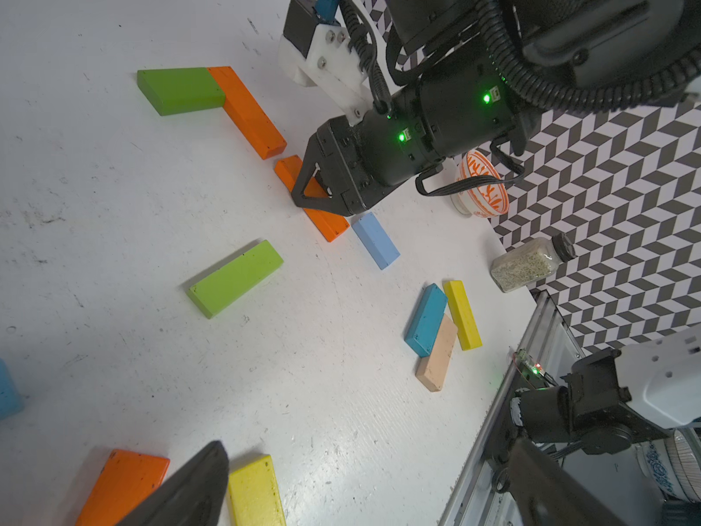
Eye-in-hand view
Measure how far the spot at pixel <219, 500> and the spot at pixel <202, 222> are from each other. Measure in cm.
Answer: about 21 centimetres
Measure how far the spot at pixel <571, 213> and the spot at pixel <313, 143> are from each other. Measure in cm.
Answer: about 52 centimetres
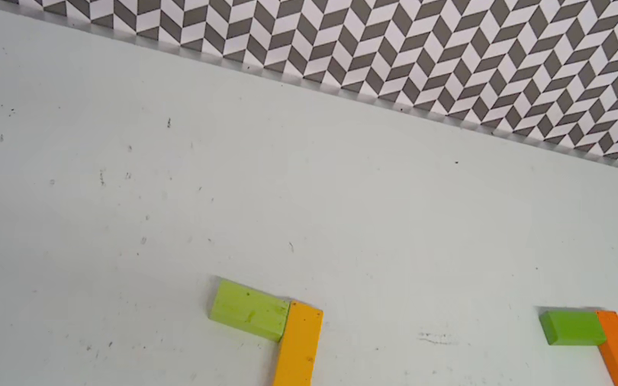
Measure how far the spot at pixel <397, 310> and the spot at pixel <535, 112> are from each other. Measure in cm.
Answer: about 35 centimetres
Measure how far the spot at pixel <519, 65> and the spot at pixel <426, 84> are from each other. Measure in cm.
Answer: about 11 centimetres
